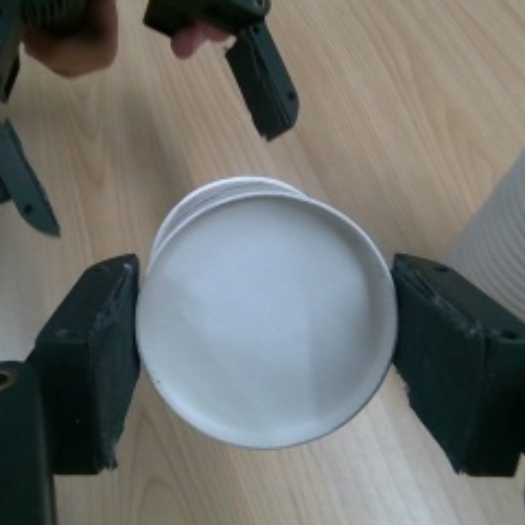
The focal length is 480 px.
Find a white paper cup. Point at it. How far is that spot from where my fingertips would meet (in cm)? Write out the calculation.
Where the fingertips would meet: at (259, 289), depth ≈ 11.2 cm
White paper cup: at (265, 309), depth ≈ 9.1 cm
Ahead = object depth - fingertip depth = 9.1 - 11.2 = -2.1 cm
Right of the fingertips ≈ 0.0 cm
Down from the fingertips ≈ 0.3 cm
Straight-line distance = √(ahead² + right² + down²) = √((-2.1)² + 0.0² + 0.3²) = 2.1 cm
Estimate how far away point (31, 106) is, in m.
0.331
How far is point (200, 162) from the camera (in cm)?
30.0
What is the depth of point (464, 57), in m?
0.343
